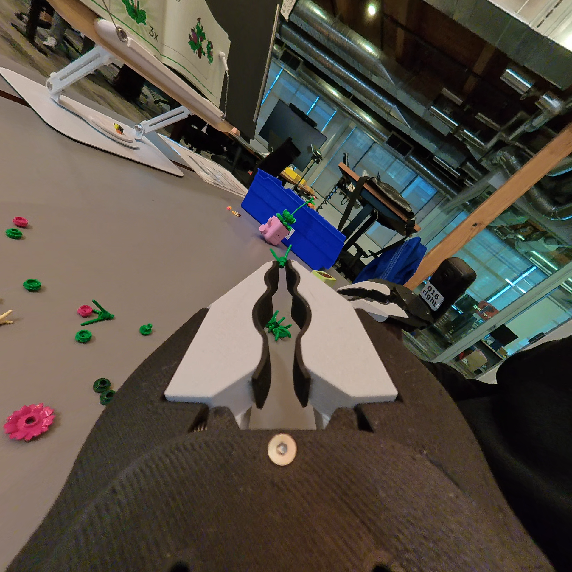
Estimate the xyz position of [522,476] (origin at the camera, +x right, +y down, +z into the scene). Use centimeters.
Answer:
(22.4, 18.1, 22.8)

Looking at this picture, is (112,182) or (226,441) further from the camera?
(112,182)

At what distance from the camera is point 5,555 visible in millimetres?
81

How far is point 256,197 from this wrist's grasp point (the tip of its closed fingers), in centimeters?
50.7

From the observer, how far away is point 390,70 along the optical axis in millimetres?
3992

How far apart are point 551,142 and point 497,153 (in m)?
1.228

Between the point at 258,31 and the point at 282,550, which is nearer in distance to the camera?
the point at 282,550

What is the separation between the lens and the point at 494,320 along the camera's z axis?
3.367m

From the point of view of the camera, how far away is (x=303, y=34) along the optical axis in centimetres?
487.0

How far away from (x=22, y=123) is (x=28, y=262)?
24.1 centimetres

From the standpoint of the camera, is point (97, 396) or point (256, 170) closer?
point (97, 396)

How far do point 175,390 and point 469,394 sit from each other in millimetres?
489

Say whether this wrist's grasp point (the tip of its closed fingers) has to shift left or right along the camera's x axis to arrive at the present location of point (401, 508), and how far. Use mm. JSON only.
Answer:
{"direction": "right", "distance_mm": 20}

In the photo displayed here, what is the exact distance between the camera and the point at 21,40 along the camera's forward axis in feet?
8.431

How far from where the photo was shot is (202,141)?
2.603 metres

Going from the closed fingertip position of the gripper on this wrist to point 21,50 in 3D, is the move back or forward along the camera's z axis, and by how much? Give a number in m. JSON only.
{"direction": "forward", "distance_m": 2.218}

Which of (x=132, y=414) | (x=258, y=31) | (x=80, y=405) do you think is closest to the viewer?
(x=132, y=414)

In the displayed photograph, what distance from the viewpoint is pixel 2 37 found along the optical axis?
2299 mm

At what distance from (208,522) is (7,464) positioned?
0.115 m

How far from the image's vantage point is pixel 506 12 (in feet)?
5.867

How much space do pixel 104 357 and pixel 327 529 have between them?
15.9cm

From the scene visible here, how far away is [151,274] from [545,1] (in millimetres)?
3180

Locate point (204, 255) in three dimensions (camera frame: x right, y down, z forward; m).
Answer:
(-0.108, -0.040, 0.317)

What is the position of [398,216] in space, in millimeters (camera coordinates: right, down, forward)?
(787, -487, 1680)

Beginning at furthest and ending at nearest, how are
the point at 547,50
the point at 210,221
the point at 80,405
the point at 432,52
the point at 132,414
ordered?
the point at 432,52
the point at 547,50
the point at 210,221
the point at 80,405
the point at 132,414

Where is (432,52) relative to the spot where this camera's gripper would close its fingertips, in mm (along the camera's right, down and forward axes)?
(2157, -3419, 3382)

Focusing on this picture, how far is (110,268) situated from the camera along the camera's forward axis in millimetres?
201
